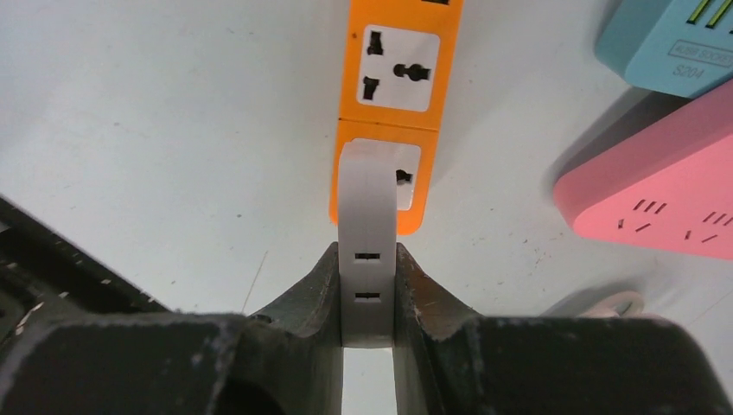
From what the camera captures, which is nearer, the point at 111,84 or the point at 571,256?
the point at 111,84

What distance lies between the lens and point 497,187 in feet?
0.73

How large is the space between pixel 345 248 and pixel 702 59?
7.58 inches

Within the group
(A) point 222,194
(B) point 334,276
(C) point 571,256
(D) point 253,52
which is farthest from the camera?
(C) point 571,256

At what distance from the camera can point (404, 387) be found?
9.9cm

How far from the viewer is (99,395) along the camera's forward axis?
1.20 inches

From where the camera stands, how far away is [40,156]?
19.8 cm

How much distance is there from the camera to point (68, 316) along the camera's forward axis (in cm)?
22.6

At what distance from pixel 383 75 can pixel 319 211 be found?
3.46 inches

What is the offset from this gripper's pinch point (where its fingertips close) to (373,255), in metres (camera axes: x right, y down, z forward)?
(0.002, -0.004, -0.041)

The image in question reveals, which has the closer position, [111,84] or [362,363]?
[111,84]

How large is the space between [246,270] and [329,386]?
0.15 m

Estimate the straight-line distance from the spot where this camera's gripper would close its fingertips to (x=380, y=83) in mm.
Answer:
77

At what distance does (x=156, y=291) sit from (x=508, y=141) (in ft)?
0.76

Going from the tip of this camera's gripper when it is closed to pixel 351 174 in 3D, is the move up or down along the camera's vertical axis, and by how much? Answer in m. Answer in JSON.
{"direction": "up", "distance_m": 0.027}

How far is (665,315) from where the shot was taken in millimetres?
263

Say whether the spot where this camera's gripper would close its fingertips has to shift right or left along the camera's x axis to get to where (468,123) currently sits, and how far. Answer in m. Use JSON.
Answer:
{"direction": "right", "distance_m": 0.056}

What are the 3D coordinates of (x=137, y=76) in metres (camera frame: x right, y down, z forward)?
(-0.119, -0.068, 0.189)

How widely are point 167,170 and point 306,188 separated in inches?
3.04

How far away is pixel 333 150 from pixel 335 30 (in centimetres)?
6.2

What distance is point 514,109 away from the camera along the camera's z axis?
8.19 inches

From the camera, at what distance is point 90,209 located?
21.0 centimetres

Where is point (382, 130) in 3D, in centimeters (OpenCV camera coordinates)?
(0.6, -3.7, 17.6)

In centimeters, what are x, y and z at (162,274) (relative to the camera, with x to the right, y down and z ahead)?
(-12.7, 4.0, 22.6)

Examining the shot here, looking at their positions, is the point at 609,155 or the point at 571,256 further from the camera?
the point at 571,256

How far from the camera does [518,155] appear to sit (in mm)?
217

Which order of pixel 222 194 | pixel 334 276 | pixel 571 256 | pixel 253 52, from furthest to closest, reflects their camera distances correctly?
pixel 571 256
pixel 222 194
pixel 253 52
pixel 334 276
